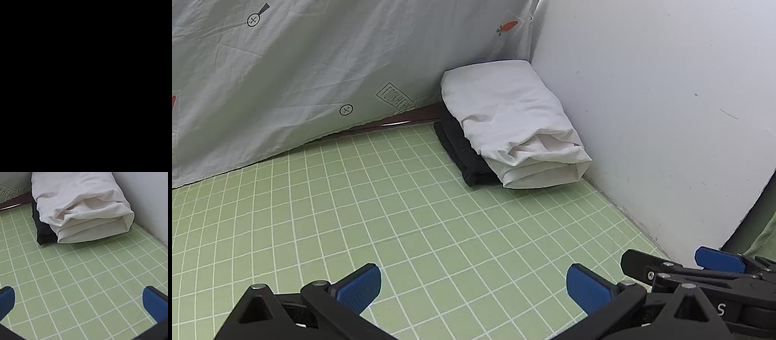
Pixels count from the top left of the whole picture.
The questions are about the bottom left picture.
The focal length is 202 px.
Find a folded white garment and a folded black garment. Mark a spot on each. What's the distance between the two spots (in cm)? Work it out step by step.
Folded white garment: at (80, 191), depth ≈ 48.2 cm
Folded black garment: at (42, 226), depth ≈ 50.5 cm
Gap in the image plane ≈ 12.7 cm
Depth gap = 50.5 - 48.2 = 2.3 cm
Straight-line distance = sqrt(gap in the image plane^2 + depth gap^2) = sqrt(12.7^2 + 2.3^2) = 12.9 cm
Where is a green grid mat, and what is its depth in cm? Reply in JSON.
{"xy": [76, 267], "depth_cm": 45.2}
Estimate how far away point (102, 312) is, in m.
0.35
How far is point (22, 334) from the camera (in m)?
0.32
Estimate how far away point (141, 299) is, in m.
0.37
